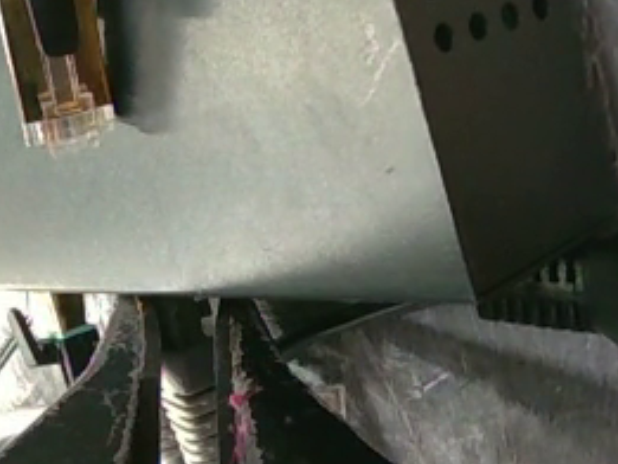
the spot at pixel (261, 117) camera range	97 mm
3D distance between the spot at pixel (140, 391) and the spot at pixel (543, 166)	48 mm
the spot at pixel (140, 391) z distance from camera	102 mm
